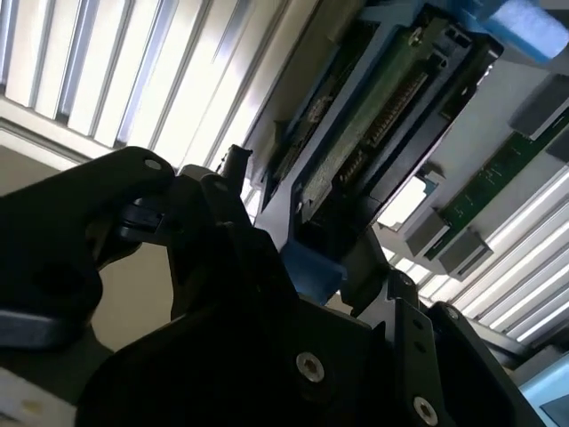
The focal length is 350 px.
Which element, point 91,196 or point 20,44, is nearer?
point 91,196

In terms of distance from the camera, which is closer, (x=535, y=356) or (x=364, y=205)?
(x=364, y=205)

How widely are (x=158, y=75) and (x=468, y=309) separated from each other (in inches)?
13.20

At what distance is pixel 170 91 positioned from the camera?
23.3cm

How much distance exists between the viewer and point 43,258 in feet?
0.207

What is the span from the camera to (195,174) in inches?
4.53

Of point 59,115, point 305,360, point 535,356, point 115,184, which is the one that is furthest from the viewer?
point 535,356

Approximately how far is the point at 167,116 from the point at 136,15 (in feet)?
0.205

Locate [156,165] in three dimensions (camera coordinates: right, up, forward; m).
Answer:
(-0.037, 0.014, 0.102)

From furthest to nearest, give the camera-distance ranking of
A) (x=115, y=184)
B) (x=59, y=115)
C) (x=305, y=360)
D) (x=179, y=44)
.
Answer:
(x=59, y=115)
(x=179, y=44)
(x=115, y=184)
(x=305, y=360)

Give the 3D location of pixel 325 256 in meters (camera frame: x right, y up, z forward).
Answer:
(0.013, -0.013, 0.105)

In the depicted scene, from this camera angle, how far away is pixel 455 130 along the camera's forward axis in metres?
0.236

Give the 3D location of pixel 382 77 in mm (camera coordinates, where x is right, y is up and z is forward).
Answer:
(28, 37, 97)

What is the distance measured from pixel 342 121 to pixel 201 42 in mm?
143

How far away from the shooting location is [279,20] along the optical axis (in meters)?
0.209

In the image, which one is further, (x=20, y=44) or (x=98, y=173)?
(x=20, y=44)

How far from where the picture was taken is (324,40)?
0.210 m

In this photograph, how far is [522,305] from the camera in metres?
0.332

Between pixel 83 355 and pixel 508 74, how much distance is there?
260 millimetres

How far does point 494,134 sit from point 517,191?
5.4 cm

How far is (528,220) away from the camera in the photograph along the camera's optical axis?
0.280 meters

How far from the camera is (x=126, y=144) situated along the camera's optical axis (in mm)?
254
